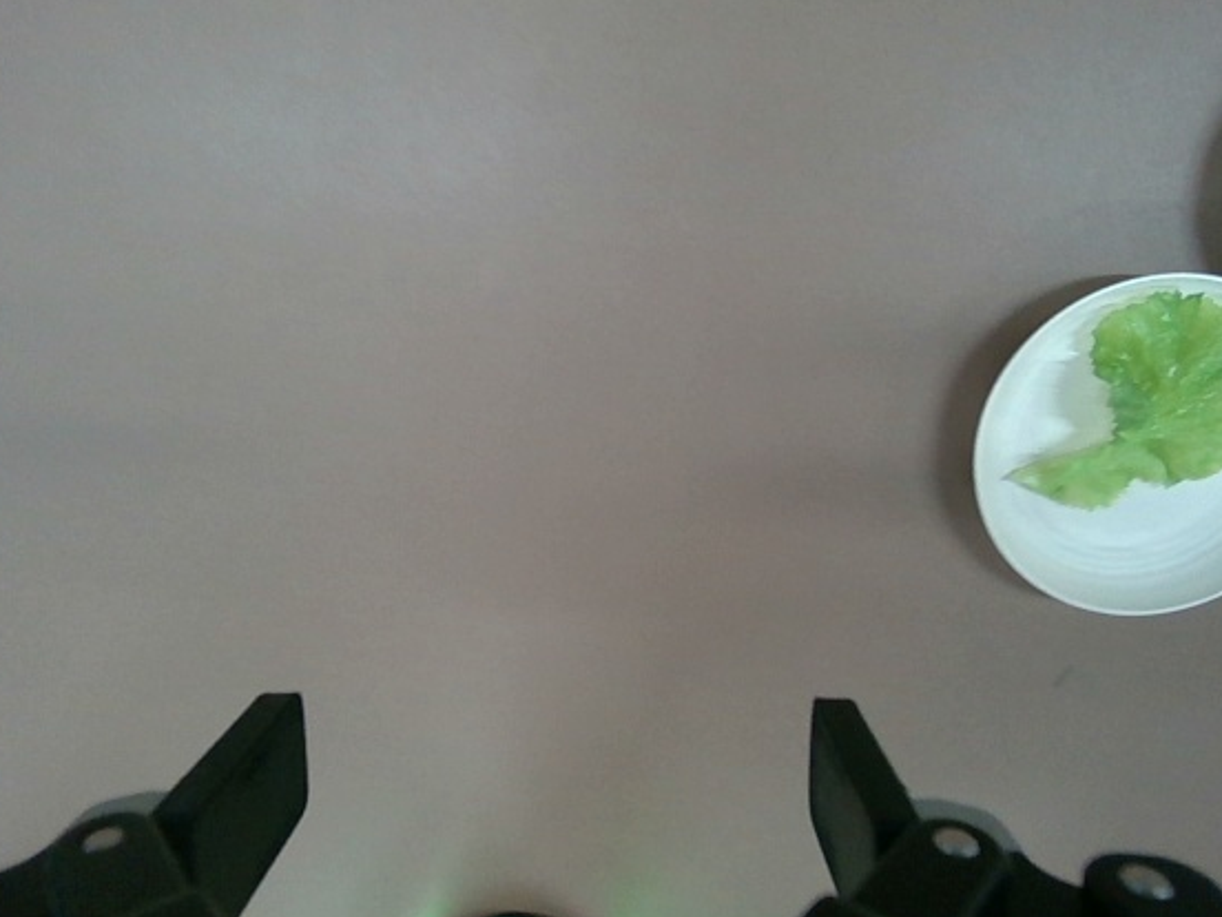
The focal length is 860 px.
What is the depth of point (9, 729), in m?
0.68
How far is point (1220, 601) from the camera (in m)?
0.59
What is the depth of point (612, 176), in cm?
55.1
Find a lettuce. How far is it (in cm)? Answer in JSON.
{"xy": [1172, 355], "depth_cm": 53.8}
